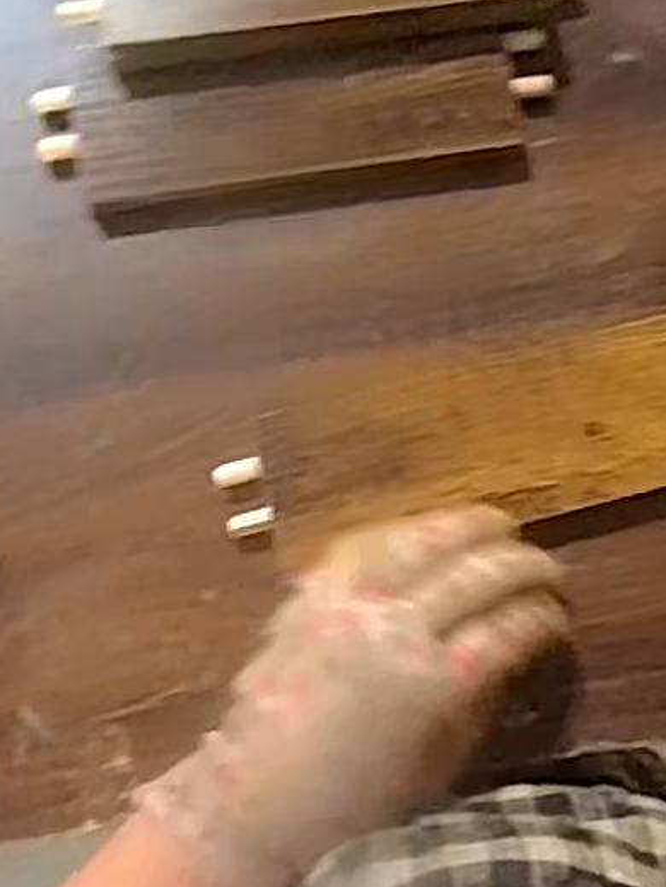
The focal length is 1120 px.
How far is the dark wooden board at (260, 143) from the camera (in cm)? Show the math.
Edges: (40, 127), (556, 94)
True size ≈ 21.0 cm
Size in pixels = √((556 - 40)² + (127 - 94)²) = 517 px
Depth = focal length · true size / size in pixels = 1120 · 21.0 / 517 = 45.5 cm
